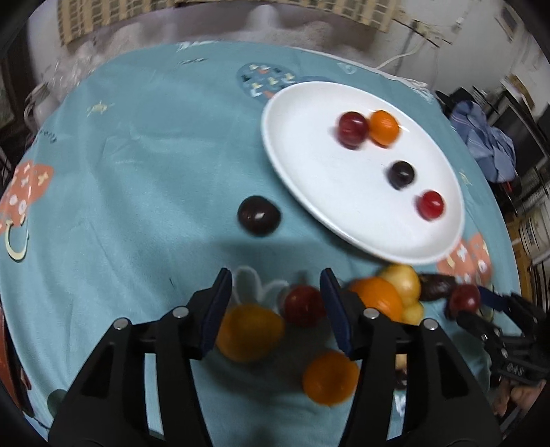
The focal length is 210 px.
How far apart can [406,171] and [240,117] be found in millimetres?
191

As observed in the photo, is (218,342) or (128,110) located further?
(128,110)

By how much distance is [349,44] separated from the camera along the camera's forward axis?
2.221ft

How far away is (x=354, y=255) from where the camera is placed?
6.42 inches

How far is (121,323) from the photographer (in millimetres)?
61

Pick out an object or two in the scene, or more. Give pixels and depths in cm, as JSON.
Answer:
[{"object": "dark plum", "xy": [259, 216], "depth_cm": 14.4}, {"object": "orange", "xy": [249, 332], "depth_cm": 10.3}, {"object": "red fruit", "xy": [304, 305], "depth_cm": 12.0}, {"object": "white oval plate", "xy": [309, 131], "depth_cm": 22.0}]

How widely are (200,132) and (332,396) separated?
0.824ft

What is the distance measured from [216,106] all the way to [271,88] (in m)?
0.089

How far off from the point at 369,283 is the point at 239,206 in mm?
106

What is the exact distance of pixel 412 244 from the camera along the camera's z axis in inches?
6.78

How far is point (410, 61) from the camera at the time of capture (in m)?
0.684

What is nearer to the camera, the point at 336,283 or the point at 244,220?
the point at 336,283

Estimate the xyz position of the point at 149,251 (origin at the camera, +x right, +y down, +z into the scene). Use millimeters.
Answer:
(-95, 25, 138)

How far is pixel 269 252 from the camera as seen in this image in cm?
15.6

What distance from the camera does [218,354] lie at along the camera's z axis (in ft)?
0.382

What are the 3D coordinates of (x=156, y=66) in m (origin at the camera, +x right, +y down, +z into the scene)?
(-0.215, -0.275, 0.262)

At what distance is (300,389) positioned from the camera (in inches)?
4.38
